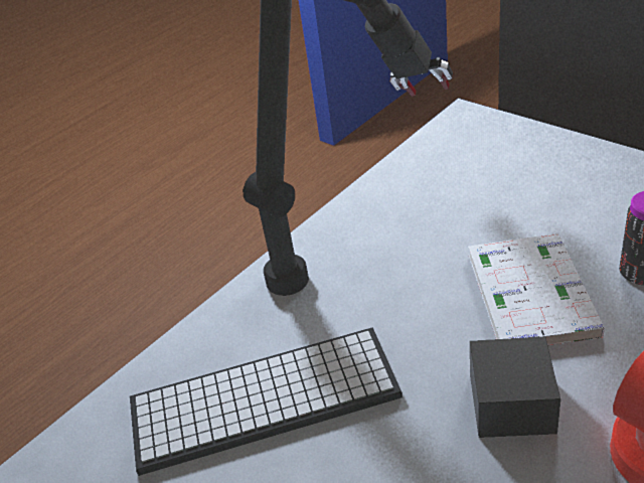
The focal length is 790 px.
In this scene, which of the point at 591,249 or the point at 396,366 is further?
the point at 591,249

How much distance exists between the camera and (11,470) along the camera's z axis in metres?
1.047

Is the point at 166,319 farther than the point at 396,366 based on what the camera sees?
Yes

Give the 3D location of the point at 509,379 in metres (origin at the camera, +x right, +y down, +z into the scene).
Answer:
(0.231, 0.170, 0.969)

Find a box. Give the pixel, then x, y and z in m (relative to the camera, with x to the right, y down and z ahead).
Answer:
(513,387), at (0.233, 0.178, 0.959)

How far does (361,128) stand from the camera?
2.835 meters

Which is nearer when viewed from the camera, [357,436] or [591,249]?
[357,436]

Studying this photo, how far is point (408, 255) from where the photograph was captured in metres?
1.277

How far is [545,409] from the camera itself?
3.118ft

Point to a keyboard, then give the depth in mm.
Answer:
(260, 399), 1063 mm

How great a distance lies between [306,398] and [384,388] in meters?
0.106

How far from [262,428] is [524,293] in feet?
1.400

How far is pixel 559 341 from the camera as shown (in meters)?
1.093

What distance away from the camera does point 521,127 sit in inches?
59.96

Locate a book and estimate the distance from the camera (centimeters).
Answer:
[534,291], 114.9 centimeters

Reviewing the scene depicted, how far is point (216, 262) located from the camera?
2.358 m

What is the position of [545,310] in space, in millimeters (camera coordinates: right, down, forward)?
(318, 98, 1117)

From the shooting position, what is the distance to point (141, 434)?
104.4 centimetres

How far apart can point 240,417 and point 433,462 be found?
0.846ft

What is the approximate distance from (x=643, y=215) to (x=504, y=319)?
9.32 inches
